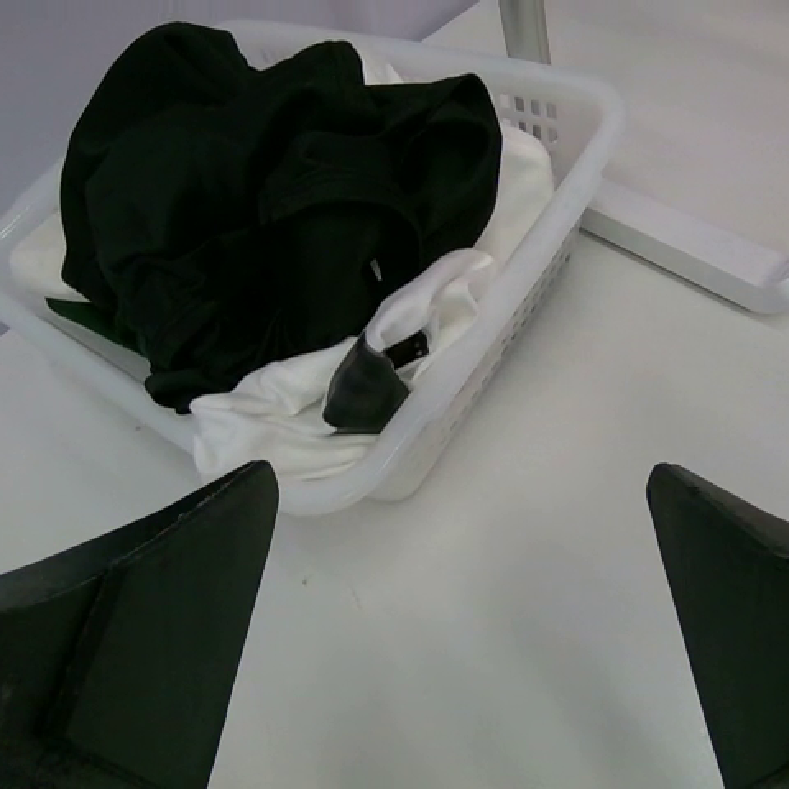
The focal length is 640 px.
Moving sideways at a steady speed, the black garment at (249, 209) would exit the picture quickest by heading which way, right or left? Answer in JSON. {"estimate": "left"}
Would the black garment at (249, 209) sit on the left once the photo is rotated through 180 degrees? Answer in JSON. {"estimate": "no"}
